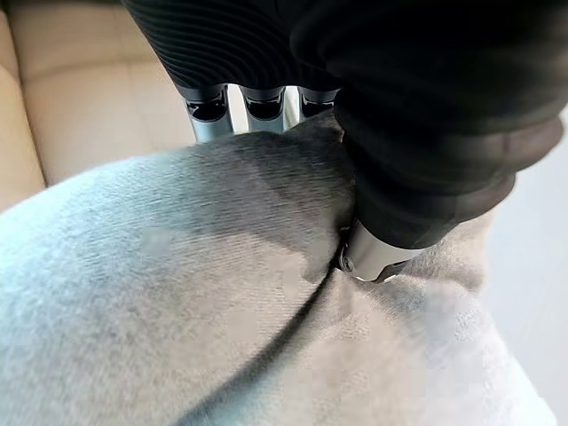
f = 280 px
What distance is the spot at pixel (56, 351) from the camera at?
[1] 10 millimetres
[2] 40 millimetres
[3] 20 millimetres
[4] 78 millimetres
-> [4]
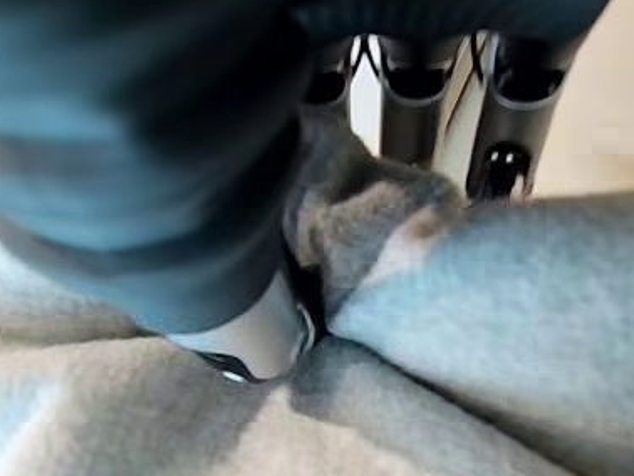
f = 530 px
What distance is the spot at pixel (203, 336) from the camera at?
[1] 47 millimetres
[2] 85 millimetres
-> [2]
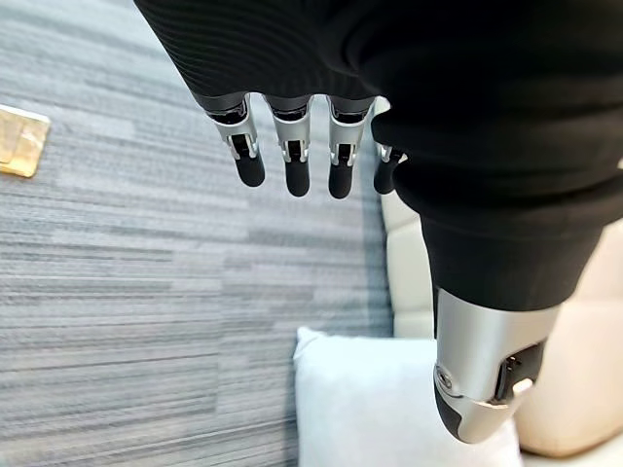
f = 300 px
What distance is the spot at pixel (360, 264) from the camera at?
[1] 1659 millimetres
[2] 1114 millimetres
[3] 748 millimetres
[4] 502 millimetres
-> [3]
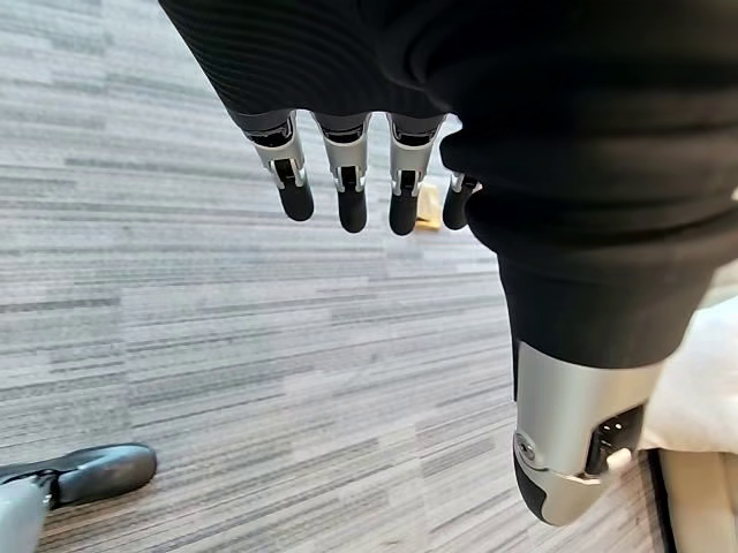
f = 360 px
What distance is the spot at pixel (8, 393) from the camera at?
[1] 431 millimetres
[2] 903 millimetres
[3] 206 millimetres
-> [1]
